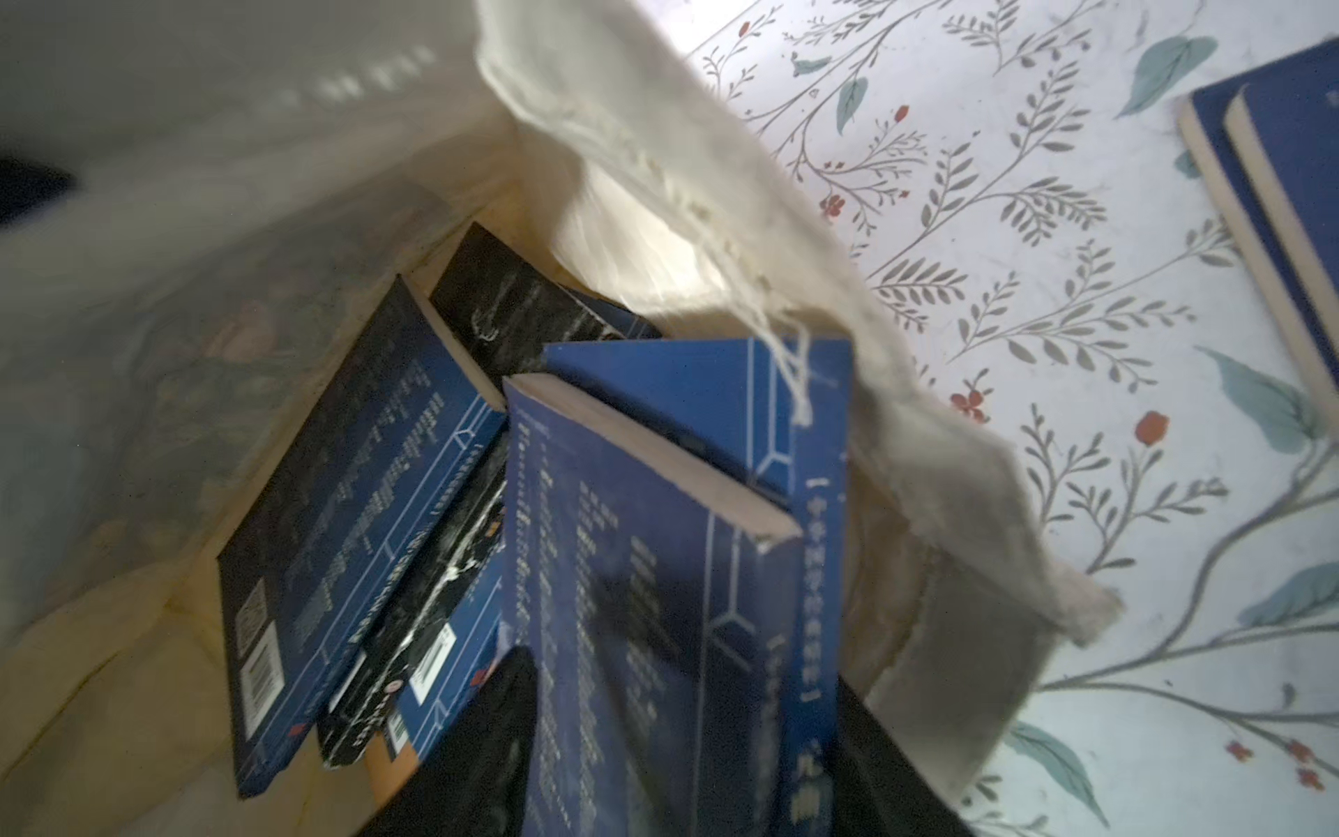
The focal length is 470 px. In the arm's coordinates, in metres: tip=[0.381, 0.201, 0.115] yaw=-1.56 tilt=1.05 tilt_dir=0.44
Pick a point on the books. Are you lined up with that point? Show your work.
Books: pixel (347, 508)
Spot straight below the gripper: (667, 677)
Error right in the picture ≈ -0.169 m
Error up in the picture ≈ 0.056 m
Picture right, in the arm's axes = (cos(yaw), sin(yaw)) = (cos(-1.56), sin(-1.56)) = (0.011, -1.000)
Picture up, in the arm's axes = (-sin(yaw), cos(yaw)) = (1.000, 0.011)
Move = error right × picture right + error up × picture up = -0.169 × (0.011, -1.000) + 0.056 × (1.000, 0.011) = (0.054, 0.170) m
New position = tip + move = (0.381, 0.201) + (0.054, 0.170) = (0.435, 0.371) m
Length of the move = √(0.054² + 0.170²) = 0.178 m
Lined up (within 0.02 m)? 0.178 ≥ 0.02, so no
